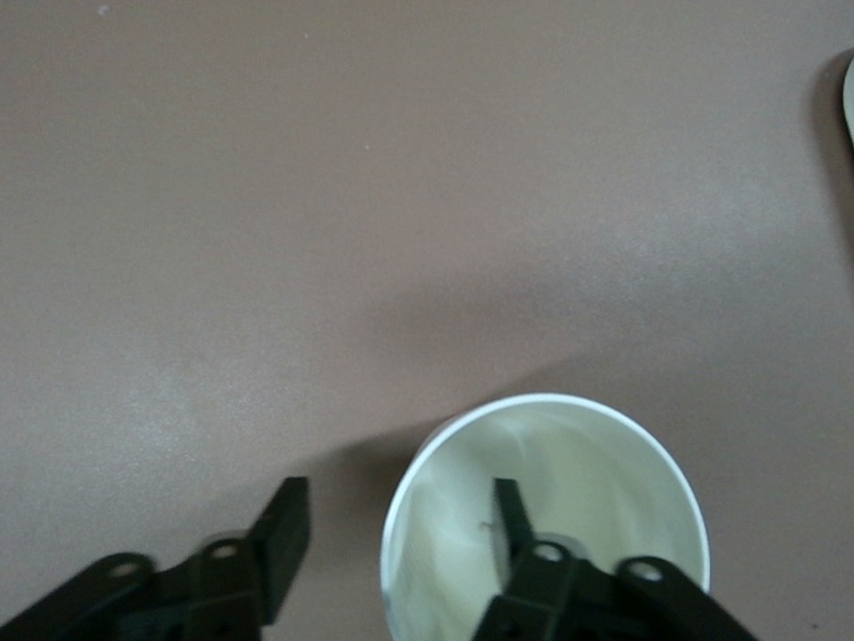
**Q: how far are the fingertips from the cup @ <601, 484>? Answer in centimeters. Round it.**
7cm

